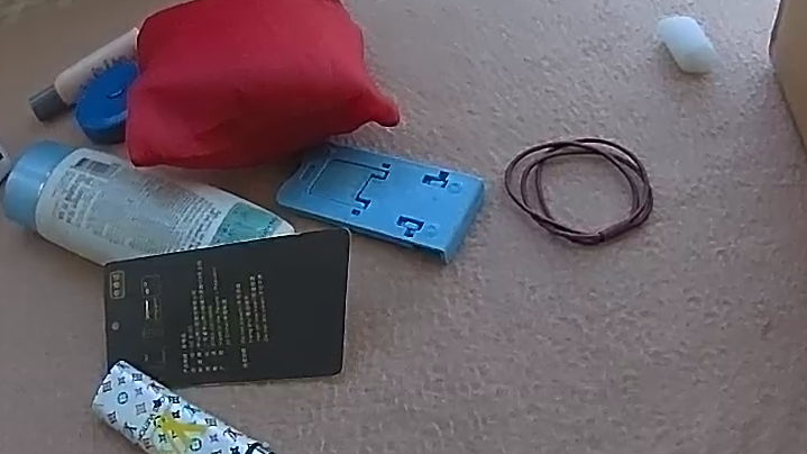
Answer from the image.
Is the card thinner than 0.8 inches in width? nope
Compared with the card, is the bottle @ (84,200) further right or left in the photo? left
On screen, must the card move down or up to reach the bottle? up
